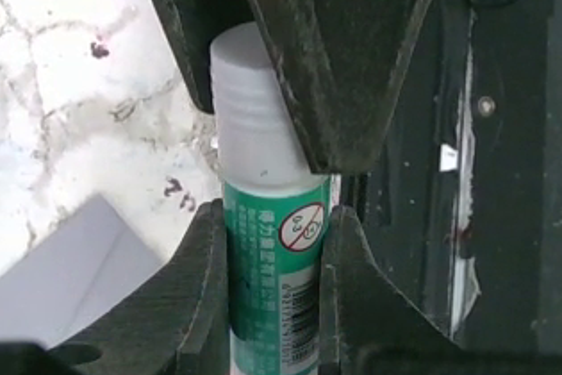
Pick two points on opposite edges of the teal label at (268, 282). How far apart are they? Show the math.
Real span ≈ 1.2 cm
Edge pixels: (230, 284), (316, 281)
Span in pixels = sqrt((316 - 230)^2 + (284 - 281)^2) = 86 px
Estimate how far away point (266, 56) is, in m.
0.11
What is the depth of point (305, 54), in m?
0.10
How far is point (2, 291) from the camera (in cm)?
32.5
